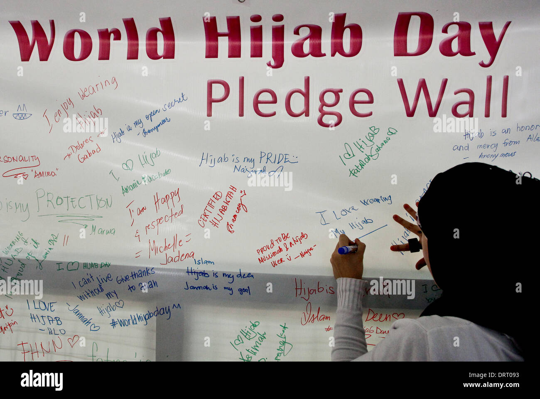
more distant of the woman / point 196,315 ... Point 196,315
farther-by point 72,114 vs the white sweater seen at 414,335 ... 0.32 metres
lens-to-point 111,41 distance ... 1.38 metres
the woman seen at 460,266 to point 141,222 straight line ... 0.81 metres
point 141,222 depth (from camera) ... 1.37 metres
